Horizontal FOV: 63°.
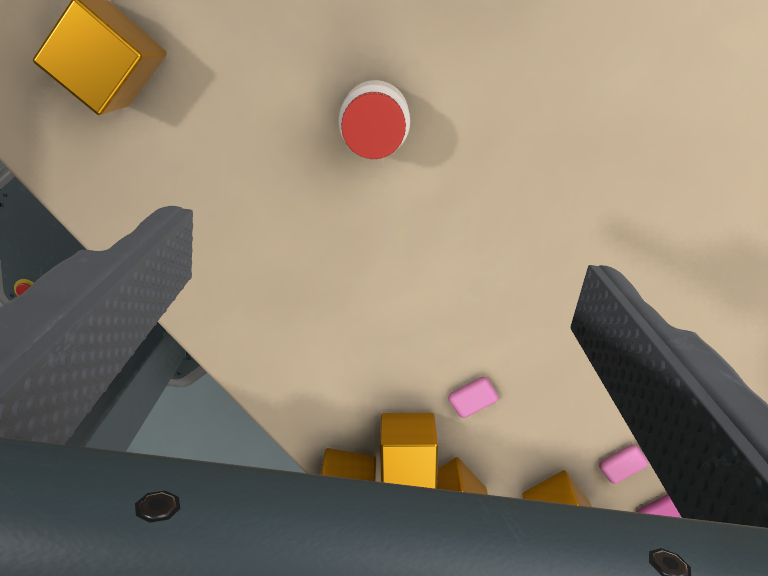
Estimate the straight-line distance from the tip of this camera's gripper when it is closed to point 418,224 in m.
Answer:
0.484

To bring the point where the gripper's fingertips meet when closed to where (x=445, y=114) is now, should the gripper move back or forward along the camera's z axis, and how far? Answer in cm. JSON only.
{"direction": "forward", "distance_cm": 43.3}

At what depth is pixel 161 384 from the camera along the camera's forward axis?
3.730ft

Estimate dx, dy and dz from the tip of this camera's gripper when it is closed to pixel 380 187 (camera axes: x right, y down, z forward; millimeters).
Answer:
(-5, -102, 463)

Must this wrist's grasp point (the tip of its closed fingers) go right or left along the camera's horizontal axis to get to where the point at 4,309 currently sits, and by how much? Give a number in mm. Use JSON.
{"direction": "left", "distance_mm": 77}

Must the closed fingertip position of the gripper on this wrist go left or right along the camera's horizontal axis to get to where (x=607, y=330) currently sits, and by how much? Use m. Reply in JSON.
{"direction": "right", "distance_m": 0.064}

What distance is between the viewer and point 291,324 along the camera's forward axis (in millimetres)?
735

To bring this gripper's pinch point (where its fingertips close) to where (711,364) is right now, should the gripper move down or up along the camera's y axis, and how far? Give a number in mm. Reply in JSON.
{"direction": "down", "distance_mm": 24}

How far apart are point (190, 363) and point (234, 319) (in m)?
0.626

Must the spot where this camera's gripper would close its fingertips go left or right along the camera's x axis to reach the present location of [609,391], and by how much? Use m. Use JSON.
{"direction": "right", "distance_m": 0.062}

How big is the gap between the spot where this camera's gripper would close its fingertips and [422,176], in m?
0.473

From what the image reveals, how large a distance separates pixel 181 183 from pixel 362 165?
195 mm

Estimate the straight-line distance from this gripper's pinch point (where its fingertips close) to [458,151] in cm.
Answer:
47.4

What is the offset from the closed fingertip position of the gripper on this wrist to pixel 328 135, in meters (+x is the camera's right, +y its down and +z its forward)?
(-0.059, -0.152, 0.442)

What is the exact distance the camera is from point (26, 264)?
122.2 centimetres

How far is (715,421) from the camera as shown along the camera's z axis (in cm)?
12.6

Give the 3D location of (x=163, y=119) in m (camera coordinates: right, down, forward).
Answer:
(-0.227, -0.173, 0.646)

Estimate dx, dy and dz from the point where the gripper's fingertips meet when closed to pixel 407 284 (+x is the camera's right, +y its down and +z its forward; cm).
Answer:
(2.5, 0.2, 50.6)

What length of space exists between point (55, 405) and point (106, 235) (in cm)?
62.9

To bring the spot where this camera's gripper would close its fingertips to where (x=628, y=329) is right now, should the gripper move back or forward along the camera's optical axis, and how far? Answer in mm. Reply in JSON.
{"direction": "back", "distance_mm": 39}
